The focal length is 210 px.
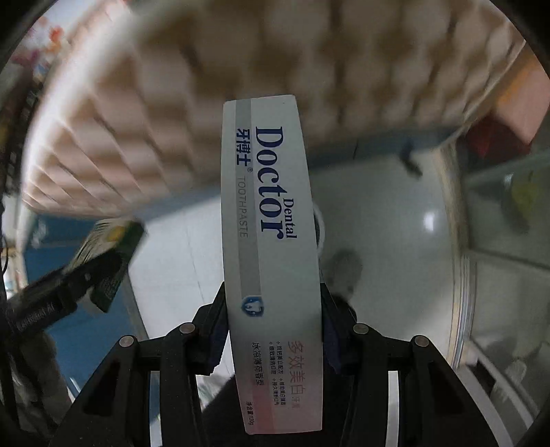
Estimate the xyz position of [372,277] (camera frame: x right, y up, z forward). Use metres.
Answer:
(0.384, -0.185, 0.761)

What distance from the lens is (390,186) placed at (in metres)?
0.733

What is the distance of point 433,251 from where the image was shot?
2.280 feet

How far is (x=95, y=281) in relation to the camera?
115mm

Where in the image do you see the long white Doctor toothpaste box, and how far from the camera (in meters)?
(270,220), 0.103 meters

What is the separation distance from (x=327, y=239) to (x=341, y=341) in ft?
2.463

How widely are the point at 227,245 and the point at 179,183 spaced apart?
330 millimetres

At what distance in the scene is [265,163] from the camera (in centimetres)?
10.8

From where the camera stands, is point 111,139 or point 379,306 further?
point 379,306

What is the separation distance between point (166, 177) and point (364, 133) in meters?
0.351

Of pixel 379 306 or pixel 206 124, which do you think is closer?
pixel 206 124

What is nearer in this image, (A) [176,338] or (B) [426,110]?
(A) [176,338]

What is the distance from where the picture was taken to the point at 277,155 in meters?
0.109

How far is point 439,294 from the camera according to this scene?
68.6cm

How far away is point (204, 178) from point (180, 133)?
0.532 feet

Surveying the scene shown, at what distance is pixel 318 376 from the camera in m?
0.090

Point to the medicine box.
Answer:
(127, 243)

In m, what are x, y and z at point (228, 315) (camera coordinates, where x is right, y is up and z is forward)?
(-0.022, -0.040, 0.094)

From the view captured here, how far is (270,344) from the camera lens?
91 millimetres
